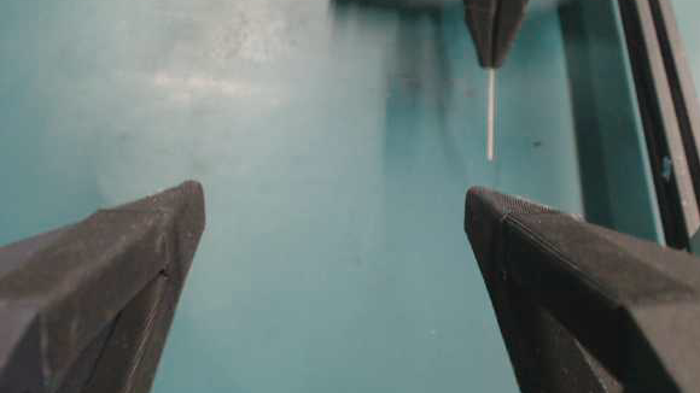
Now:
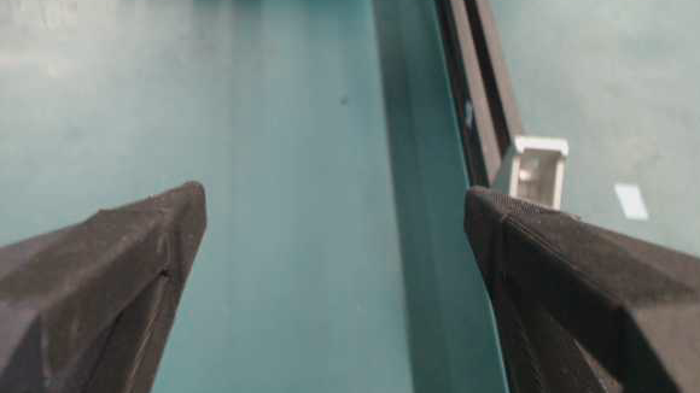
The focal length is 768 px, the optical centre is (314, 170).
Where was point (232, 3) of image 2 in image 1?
[431, 43]
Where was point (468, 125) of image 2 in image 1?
[666, 179]
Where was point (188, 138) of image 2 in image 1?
[394, 170]
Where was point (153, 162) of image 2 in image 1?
[363, 191]
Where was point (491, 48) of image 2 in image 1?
[689, 106]
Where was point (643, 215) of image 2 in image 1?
out of view
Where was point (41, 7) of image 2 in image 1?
[262, 42]
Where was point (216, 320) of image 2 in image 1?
[421, 341]
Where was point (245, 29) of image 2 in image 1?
[444, 70]
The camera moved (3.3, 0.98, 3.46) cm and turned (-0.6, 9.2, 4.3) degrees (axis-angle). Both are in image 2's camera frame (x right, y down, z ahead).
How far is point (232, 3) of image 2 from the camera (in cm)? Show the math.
Match in image 1: (431, 43)
Lens distortion: small
Corrected for the turn = (431, 43) rotated by (0.6, -9.2, -4.3) degrees = (297, 32)
Parallax in x = 297 - 232 = 65 px
Pixels from centre = 297 - 314 = -17 px
Depth = (focal length * move right - pixels from centre * move ahead) / parallax = (768 * 3.3 - (-17) * 3.46) / 65 = (2534.4 - (-58.82)) / 65 = 2593.22 / 65 = 39.9 cm
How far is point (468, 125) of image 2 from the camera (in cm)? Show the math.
Match in image 1: (666, 179)
Lens distortion: small
Corrected for the turn = (666, 179) rotated by (0.6, -9.2, -4.3) degrees = (525, 150)
Parallax in x = 525 - 468 = 57 px
Pixels from centre = 525 - 314 = 211 px
Depth = (focal length * move right - pixels from centre * move ahead) / parallax = (768 * 3.3 - 211 * 3.46) / 57 = (2534.4 - 730.06) / 57 = 1804.34 / 57 = 31.7 cm
